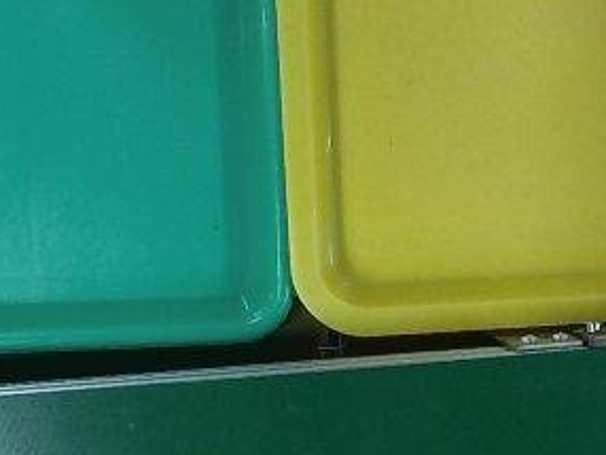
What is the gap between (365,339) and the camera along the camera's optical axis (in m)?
0.501

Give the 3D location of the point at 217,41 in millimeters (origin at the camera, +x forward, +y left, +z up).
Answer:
(493, 41, 90)

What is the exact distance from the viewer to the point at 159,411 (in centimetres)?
42.7

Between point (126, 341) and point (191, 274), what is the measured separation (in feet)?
0.161

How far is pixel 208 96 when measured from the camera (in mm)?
493

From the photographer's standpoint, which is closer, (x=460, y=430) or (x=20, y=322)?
(x=460, y=430)

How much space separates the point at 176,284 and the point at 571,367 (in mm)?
196

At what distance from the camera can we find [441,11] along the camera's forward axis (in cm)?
49.7

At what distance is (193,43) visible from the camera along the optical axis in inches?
19.38

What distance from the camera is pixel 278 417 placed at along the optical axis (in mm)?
429

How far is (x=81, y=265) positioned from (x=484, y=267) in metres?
0.201

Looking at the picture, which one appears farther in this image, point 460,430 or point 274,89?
point 274,89

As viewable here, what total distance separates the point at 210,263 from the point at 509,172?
158 mm

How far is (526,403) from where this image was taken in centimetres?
43.4

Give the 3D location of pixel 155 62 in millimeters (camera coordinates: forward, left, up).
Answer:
(491, 71, 79)

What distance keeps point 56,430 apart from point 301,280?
0.428ft

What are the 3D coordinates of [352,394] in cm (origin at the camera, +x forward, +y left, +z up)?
(43.0, -2.2, -7.4)

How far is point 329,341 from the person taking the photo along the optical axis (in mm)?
501

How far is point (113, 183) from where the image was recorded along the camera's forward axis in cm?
49.2

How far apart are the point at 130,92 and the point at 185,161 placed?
0.137 ft

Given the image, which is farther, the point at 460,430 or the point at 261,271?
the point at 261,271
